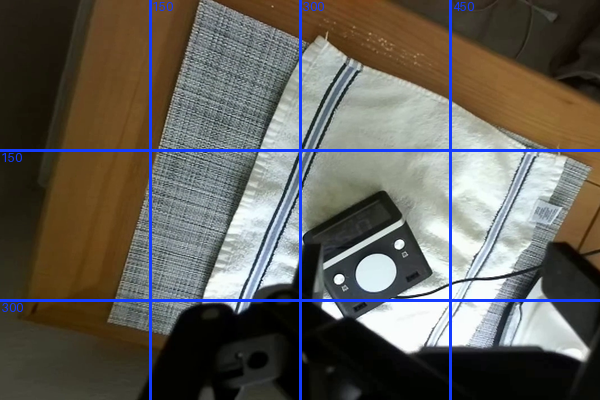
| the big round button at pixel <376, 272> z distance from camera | 16 in |
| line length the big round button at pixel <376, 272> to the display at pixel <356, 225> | 2 in |
